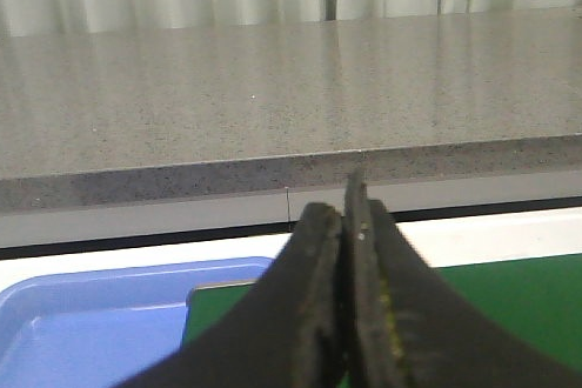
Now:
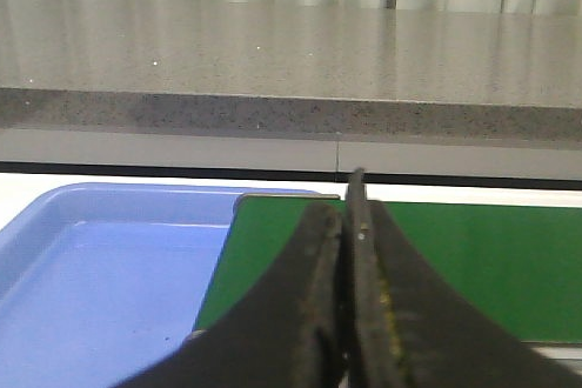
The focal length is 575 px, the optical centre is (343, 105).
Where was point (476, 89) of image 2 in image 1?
[416, 126]
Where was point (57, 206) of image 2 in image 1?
[10, 307]
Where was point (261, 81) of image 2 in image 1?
[204, 141]
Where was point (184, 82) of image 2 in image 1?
[125, 153]
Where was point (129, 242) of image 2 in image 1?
[88, 336]
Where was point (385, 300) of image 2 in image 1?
on the gripper
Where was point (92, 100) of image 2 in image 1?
[33, 186]
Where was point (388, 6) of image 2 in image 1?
[329, 17]
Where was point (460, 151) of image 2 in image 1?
[405, 189]
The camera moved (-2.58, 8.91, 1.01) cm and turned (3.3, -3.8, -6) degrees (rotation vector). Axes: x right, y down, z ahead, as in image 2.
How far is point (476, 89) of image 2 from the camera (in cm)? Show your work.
Match in image 1: (416, 126)
Lens distortion: small
Corrected for the turn = (416, 126) rotated by (-3.3, 3.8, 6) degrees = (451, 169)
Disparity in y = 169 - 89 = 80 px
Pixels from centre = 169 - 105 = 64 px
Depth = (focal length * move down - pixels from centre * move ahead) / disparity = (575 * 8.91 - 64 * 1.01) / 80 = (5123.25 - 64.64) / 80 = 5058.61 / 80 = 63.2 cm
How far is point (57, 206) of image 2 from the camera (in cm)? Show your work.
Match in image 1: (10, 307)
Lens distortion: small
Corrected for the turn = (10, 307) rotated by (-3.3, 3.8, 6) degrees = (33, 303)
Disparity in y = 303 - 206 = 97 px
Pixels from centre = 303 - 105 = 198 px
Depth = (focal length * move down - pixels from centre * move ahead) / disparity = (575 * 8.91 - 198 * 1.01) / 97 = (5123.25 - 199.98) / 97 = 4923.27 / 97 = 50.8 cm
